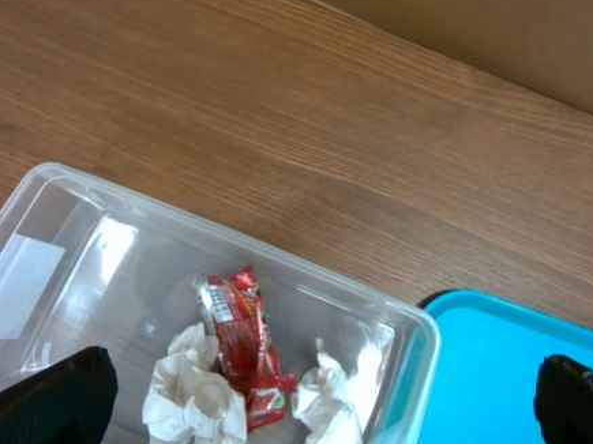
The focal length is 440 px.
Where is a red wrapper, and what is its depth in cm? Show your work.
Pixel: (233, 309)
Edge pixels: (220, 278), (276, 420)
Span in pixels = sqrt((276 - 220)^2 + (420 - 278)^2) = 153 px
Real span ≈ 12.0 cm
Distance from the camera = focal length * real span / span in pixels = 440 * 12.0 / 153 = 34.5 cm
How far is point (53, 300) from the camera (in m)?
0.38
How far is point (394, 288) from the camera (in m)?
0.40
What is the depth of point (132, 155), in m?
0.43
